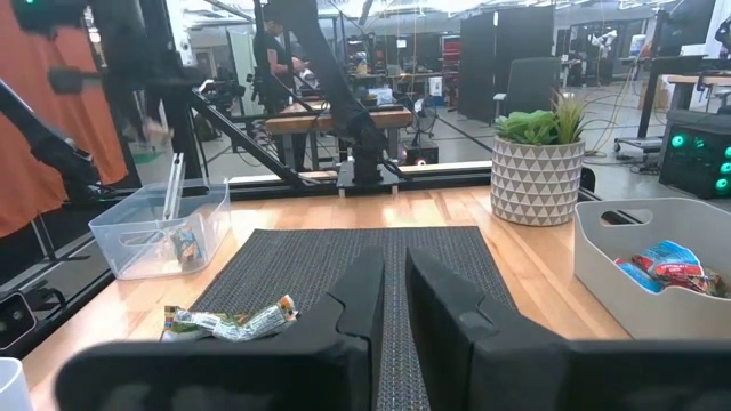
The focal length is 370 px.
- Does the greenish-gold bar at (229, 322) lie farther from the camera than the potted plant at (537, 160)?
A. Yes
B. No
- B
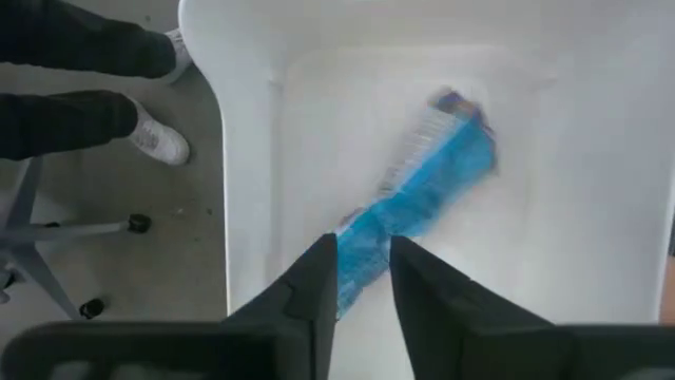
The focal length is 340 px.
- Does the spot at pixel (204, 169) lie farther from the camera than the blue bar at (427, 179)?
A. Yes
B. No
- A
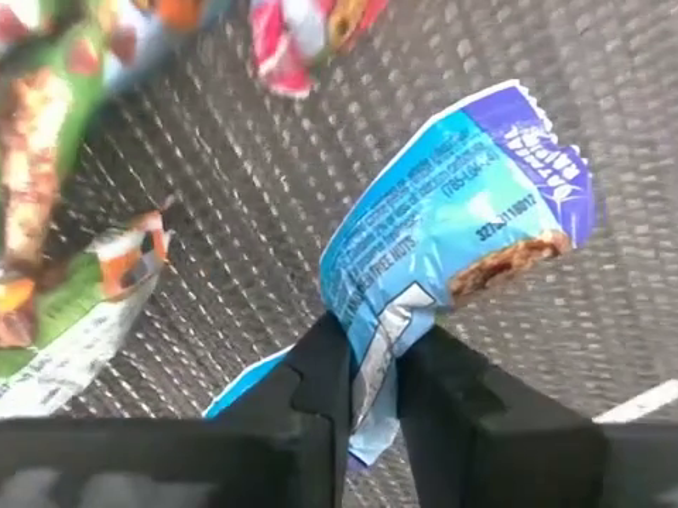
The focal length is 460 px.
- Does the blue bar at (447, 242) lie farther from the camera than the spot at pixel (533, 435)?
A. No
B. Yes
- B
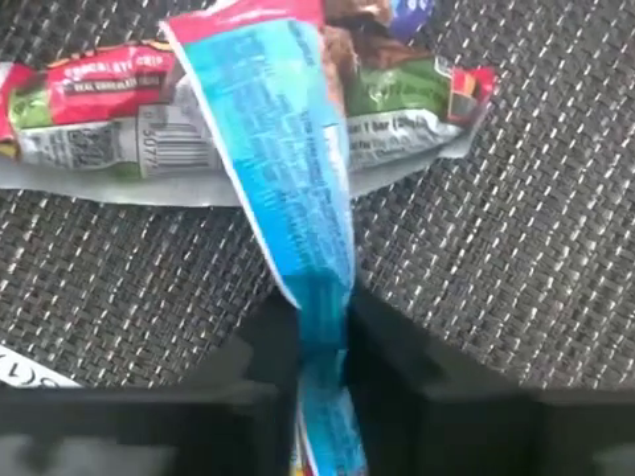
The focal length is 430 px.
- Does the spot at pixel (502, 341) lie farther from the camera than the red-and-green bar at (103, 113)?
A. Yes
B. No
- A
